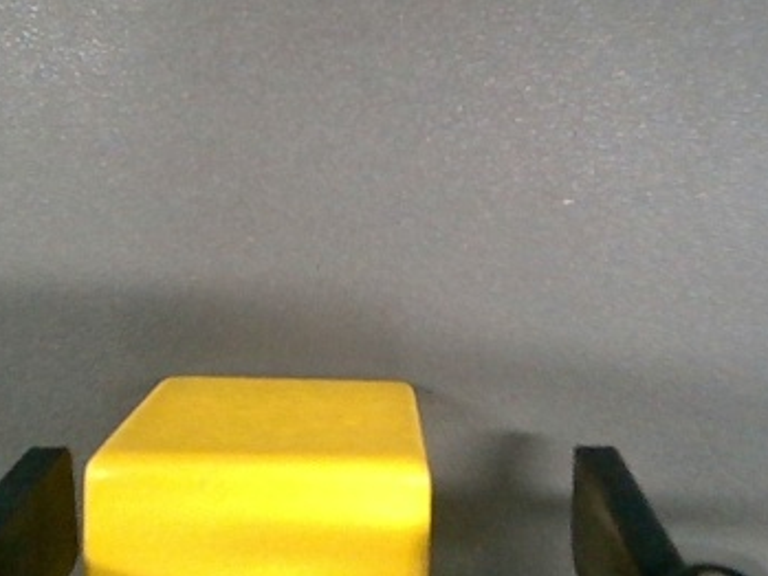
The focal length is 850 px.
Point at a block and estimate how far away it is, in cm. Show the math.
Pixel: (256, 508)
Edges: (84, 538), (428, 538)
Apparent size = 428 - 84 = 344 px
True size ≈ 4.8 cm
Distance from the camera = focal length * true size / apparent size = 850 * 4.8 / 344 = 11.9 cm
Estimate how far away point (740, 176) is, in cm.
17.2
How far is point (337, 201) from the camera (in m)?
0.172
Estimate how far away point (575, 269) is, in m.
0.171
